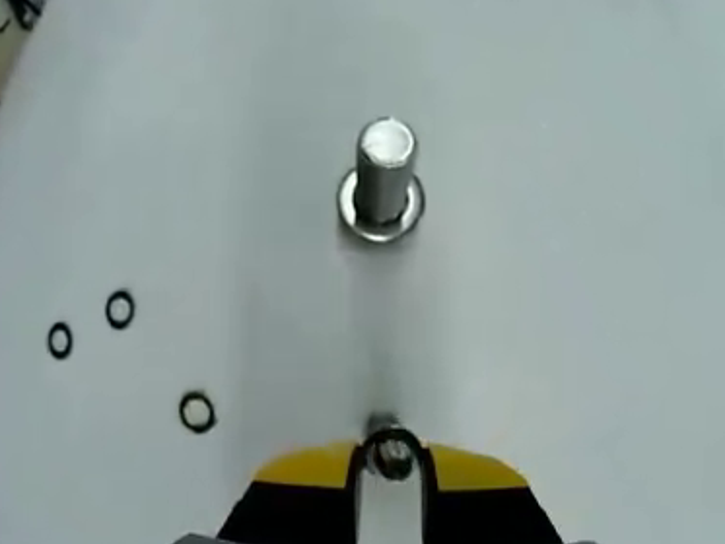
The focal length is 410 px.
Q1. How far into the scene is pixel (201, 486), counting from the camera, in m? A rough figure will do.
A1. I'd say 0.15m.

Q2. Distance of the large bolt seen at (383, 175) relative to pixel (475, 271), in m? A rough figure will do.
A2. Roughly 0.08m in a straight line.

Q3. At what distance from the camera does the large bolt seen at (383, 175) appear, in m? A rough figure will do.
A3. Estimated at 0.12m.

